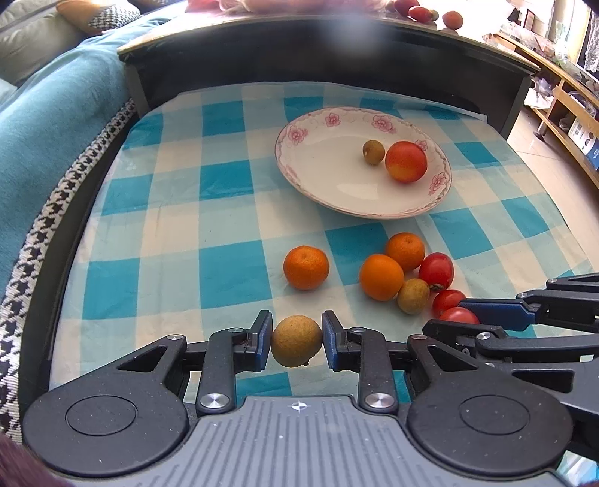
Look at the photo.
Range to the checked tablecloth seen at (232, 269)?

0.226 metres

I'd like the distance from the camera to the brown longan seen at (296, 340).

0.132 metres

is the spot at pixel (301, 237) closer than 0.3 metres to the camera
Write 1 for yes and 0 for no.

1

